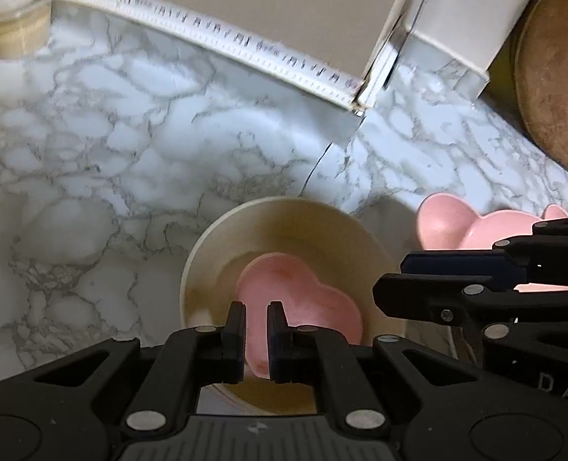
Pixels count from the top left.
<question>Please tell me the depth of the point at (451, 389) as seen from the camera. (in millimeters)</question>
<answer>67 mm, roughly.</answer>
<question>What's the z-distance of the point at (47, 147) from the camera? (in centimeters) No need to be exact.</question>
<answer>The camera is 28 cm from the point at (47, 147).</answer>
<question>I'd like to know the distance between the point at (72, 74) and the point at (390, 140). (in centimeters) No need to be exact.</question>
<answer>36 cm</answer>
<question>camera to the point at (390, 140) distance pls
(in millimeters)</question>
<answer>It's roughly 393 mm from the lens.</answer>
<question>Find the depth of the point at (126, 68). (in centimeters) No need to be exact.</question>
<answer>It's about 36 cm away.</answer>
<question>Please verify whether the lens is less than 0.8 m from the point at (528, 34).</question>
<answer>Yes</answer>
